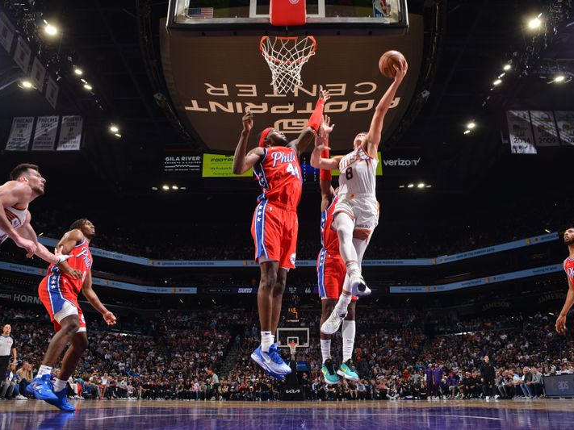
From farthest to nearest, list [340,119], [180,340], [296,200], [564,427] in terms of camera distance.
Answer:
[180,340], [340,119], [296,200], [564,427]

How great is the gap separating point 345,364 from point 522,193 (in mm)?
29357

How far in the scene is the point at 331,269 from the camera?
18.8 ft

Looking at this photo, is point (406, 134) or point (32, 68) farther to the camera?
point (406, 134)

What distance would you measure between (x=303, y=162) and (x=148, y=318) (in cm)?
2005

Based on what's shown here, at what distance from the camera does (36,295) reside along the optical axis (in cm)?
2771

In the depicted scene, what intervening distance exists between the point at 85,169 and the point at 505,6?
71.5ft

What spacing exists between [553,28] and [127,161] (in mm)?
19775

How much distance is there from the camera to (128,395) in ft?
65.1

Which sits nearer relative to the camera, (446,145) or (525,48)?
(525,48)

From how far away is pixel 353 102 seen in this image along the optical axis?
13141 mm

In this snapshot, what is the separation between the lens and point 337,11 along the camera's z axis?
23.6 ft

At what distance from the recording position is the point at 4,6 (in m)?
12.9

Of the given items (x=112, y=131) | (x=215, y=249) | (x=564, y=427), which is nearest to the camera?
(x=564, y=427)

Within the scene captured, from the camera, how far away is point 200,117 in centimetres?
1353

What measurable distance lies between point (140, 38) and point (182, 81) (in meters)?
1.55

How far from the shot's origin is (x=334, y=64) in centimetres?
1197

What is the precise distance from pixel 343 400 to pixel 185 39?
15.1m

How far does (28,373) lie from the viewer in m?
14.8

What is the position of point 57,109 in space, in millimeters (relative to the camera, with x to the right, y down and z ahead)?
(-10136, -4674, 19790)

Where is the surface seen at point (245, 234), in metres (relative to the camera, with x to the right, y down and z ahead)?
(-3.28, 1.52, 35.18)

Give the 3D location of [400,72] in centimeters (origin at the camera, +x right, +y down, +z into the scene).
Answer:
(123, -154, 488)

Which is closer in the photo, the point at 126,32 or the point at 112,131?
the point at 126,32
